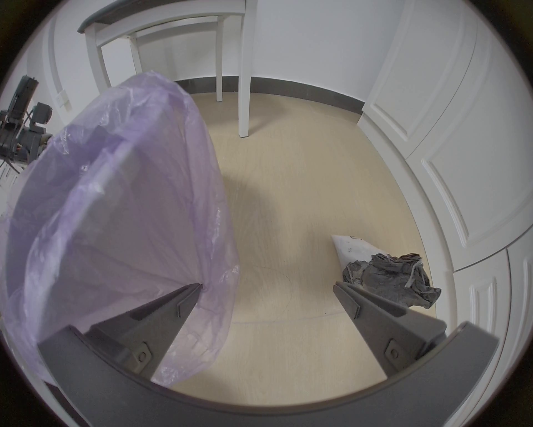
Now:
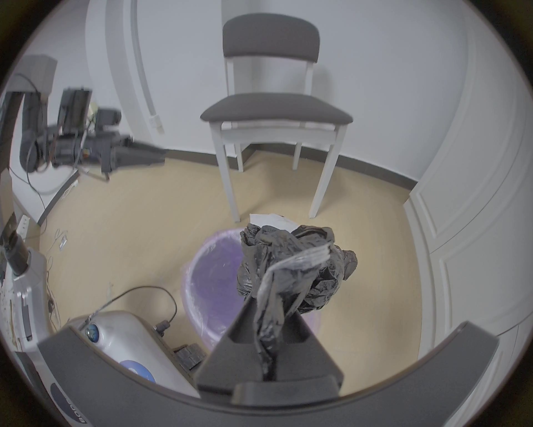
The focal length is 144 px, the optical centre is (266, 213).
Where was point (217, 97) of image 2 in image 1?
out of view
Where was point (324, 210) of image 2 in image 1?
[261, 128]
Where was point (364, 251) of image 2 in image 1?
[325, 163]
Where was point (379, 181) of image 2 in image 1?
[324, 105]
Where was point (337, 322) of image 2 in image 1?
[316, 266]
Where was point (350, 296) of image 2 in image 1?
[323, 221]
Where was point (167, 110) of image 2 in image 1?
out of view
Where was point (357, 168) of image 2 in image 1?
[298, 93]
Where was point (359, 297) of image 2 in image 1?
[337, 220]
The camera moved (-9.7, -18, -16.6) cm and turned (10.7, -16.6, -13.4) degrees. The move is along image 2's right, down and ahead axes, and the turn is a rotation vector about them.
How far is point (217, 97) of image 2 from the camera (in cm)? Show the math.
Same point in image 1: out of view, so can't triangulate
Depth ≈ 55.3 cm
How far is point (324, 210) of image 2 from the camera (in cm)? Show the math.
Same point in image 1: (261, 128)
Lens distortion: too large to triangulate
Depth ≈ 66.3 cm
